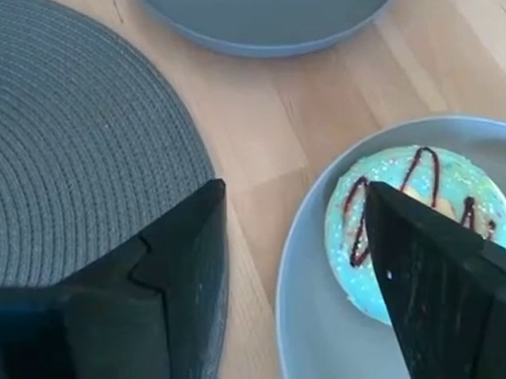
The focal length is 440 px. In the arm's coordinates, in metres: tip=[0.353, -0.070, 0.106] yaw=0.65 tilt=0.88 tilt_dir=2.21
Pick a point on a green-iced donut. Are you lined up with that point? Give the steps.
Green-iced donut: pixel (363, 281)
Going straight down, the gripper lands at: (279, 286)
Error right in the image ≈ 0.035 m
Error up in the image ≈ 0.001 m
Image right, in the arm's axes = (cos(yaw), sin(yaw)) = (cos(0.65), sin(0.65)) = (0.796, 0.605)
Image up, in the arm's axes = (-sin(yaw), cos(yaw)) = (-0.605, 0.796)
Move = error right * image right + error up * image up = 0.035 * (0.796, 0.605) + 0.001 * (-0.605, 0.796) = (0.027, 0.022) m
New position = tip + move = (0.353, -0.070) + (0.027, 0.022) = (0.380, -0.048) m
Length of the move = sqrt(0.027^2 + 0.022^2) = 0.035 m
Lined up (within 0.02 m)? 0.035 >= 0.02, so no
